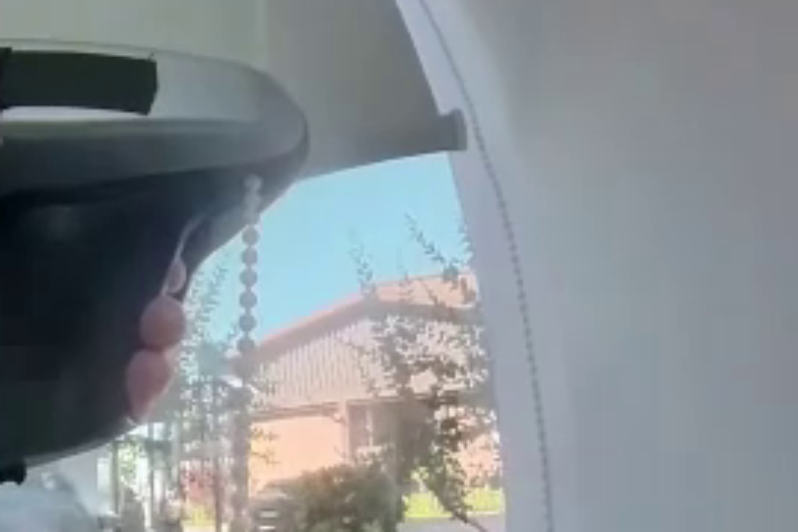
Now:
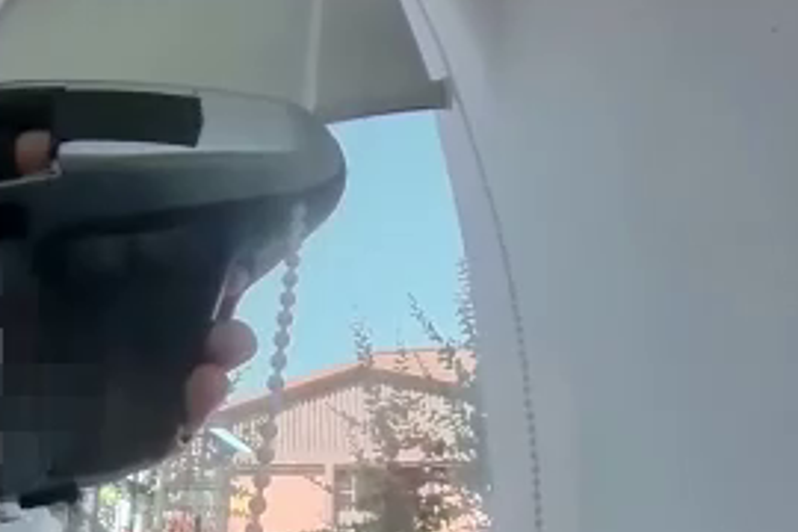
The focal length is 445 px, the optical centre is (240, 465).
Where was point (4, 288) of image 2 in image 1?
moved
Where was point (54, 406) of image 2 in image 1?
moved
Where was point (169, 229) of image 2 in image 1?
moved
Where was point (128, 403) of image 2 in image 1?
moved
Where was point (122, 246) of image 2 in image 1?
moved
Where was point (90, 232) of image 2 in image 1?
moved
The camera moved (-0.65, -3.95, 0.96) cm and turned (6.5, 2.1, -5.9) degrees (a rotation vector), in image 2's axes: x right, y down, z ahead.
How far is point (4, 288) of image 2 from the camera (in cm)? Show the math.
In image 1: it moved, so can't triangulate
Estimated depth ≈ 11.6 cm
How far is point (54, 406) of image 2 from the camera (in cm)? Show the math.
In image 1: it moved, so can't triangulate
Estimated depth ≈ 12.8 cm
